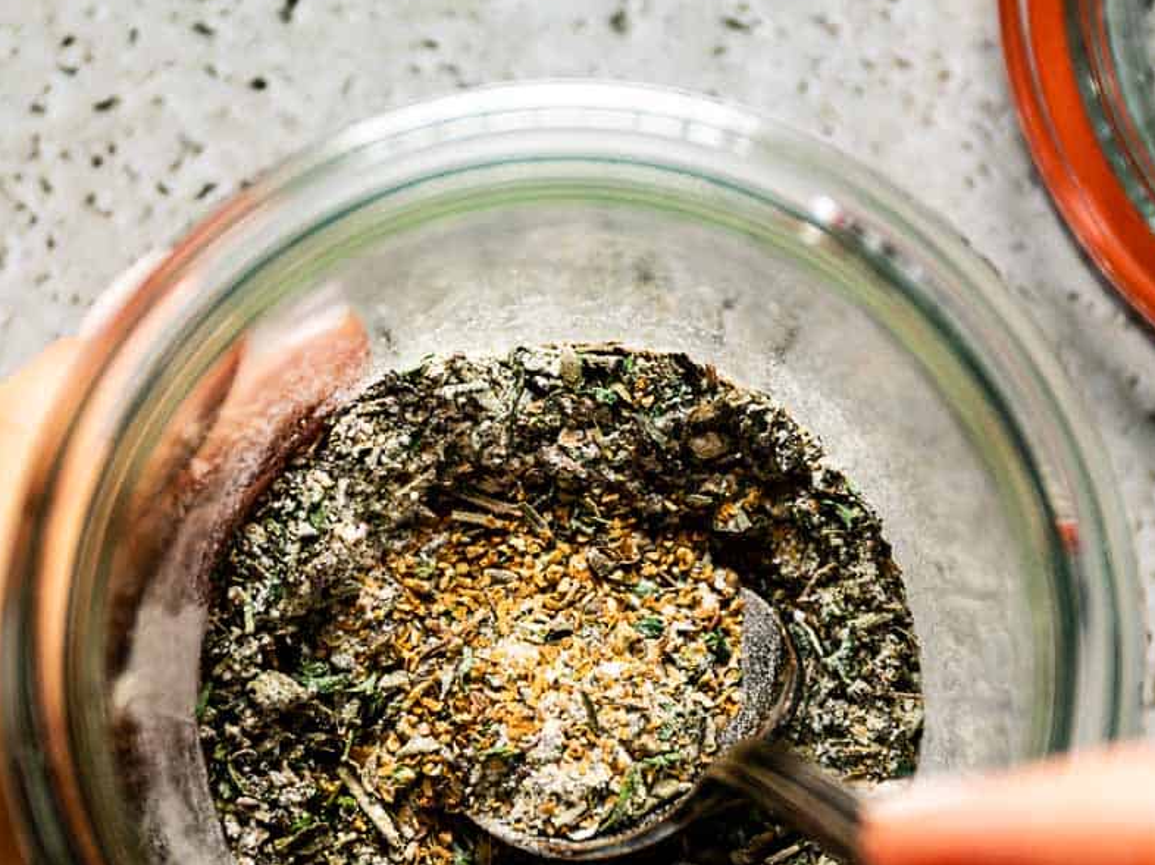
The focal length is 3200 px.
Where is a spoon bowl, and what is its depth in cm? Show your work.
Position in the image: (703, 793)
Opposite edges: (528, 856), (798, 657)
Span in pixels = sqrt((798 - 528)^2 + (856 - 657)^2) = 335 px
True span: about 3.4 cm
Distance = focal length * true span / span in pixels = 3200 * 3.4 / 335 = 32.5 cm
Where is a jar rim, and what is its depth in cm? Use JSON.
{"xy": [74, 472], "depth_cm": 31.1}
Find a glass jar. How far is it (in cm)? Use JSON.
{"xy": [501, 284], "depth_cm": 33.1}
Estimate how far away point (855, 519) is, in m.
0.325
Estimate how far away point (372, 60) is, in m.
0.373
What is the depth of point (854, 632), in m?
0.325
